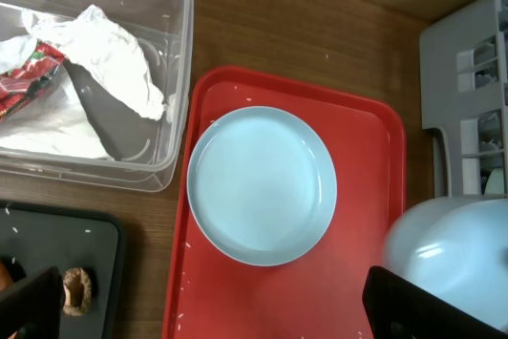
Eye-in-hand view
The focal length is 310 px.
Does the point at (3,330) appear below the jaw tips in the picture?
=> yes
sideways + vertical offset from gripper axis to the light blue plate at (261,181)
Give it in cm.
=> right: 5.4 cm / down: 10.3 cm
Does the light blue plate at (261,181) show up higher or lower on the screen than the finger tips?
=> higher
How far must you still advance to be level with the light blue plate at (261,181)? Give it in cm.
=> 26.1 cm
